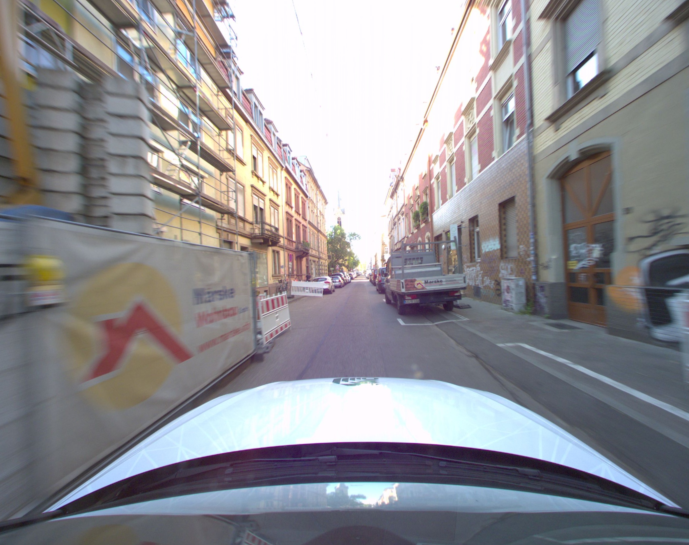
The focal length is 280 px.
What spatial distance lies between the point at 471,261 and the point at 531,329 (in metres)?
7.28

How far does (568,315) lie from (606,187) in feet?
10.4

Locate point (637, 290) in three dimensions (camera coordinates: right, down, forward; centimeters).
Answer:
(518, 32, 486)

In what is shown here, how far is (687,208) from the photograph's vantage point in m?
4.15

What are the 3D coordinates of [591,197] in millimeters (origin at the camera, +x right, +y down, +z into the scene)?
(5690, -1705, 6338)

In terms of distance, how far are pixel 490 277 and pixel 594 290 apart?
4661 millimetres

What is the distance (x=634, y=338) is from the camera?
4.95 metres

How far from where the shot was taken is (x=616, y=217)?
17.6 feet

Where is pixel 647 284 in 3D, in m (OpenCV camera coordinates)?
(5.37, 0.21, 4.87)

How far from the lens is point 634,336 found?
495 centimetres

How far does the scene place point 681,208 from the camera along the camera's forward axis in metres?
4.25

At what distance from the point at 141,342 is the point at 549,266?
29.2 feet

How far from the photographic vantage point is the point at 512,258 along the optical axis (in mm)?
9268

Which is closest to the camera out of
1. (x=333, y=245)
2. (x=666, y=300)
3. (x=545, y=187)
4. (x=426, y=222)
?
(x=666, y=300)

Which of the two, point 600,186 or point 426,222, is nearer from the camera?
point 600,186

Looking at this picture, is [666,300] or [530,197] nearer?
[666,300]

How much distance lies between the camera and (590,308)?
647 centimetres

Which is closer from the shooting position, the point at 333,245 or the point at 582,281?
the point at 582,281

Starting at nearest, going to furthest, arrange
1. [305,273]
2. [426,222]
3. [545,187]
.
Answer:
[545,187]
[426,222]
[305,273]

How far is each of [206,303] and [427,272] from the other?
8.75 metres

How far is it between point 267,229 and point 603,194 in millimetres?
15986

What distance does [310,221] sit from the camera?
38.8m

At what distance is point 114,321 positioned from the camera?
2.38 meters
